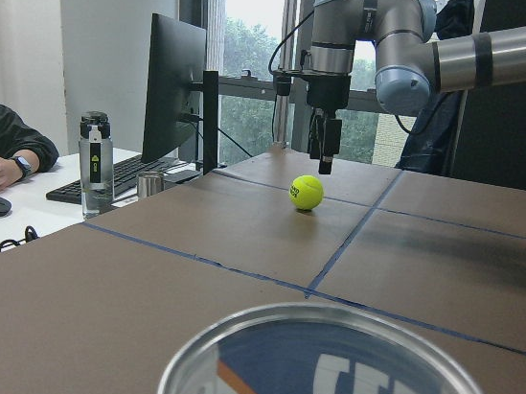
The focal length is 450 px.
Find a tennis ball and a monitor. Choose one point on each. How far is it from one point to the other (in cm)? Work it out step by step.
Tennis ball: at (306, 193), depth ≈ 85.1 cm
Monitor: at (178, 42), depth ≈ 107.5 cm
Offset in the image plane ≈ 46.6 cm
Depth offset = 107.5 - 85.1 = 22.4 cm
Distance = sqrt(offset in the image plane^2 + depth offset^2) = sqrt(46.6^2 + 22.4^2) = 51.7 cm
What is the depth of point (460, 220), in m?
0.898
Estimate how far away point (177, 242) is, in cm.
68.9
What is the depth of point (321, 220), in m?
0.834
